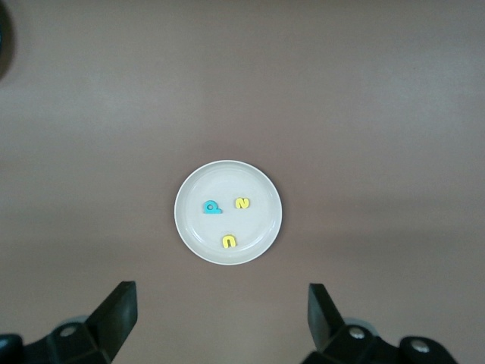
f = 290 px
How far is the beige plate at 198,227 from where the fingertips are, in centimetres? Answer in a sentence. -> It's 40.7 cm.
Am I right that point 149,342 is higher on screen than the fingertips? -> No.
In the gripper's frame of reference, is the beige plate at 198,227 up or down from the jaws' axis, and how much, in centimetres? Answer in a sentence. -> You'd move 7.2 cm down.
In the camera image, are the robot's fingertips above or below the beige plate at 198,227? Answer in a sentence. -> In the camera image, the robot's fingertips are below the beige plate at 198,227.
